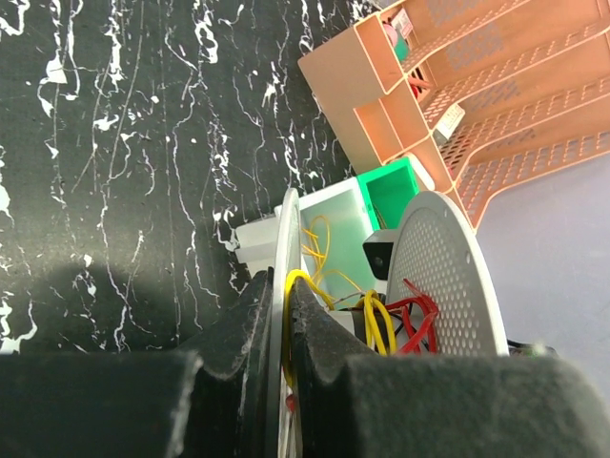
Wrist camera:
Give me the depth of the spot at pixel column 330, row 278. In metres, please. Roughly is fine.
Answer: 0.47 metres
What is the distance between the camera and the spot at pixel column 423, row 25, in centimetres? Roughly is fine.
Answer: 71 centimetres
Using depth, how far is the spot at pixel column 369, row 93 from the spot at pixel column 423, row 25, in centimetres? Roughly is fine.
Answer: 31 centimetres
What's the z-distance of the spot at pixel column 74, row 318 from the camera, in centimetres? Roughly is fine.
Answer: 28 centimetres
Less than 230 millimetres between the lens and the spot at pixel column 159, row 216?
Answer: no
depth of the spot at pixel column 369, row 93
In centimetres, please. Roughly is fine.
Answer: 49 centimetres
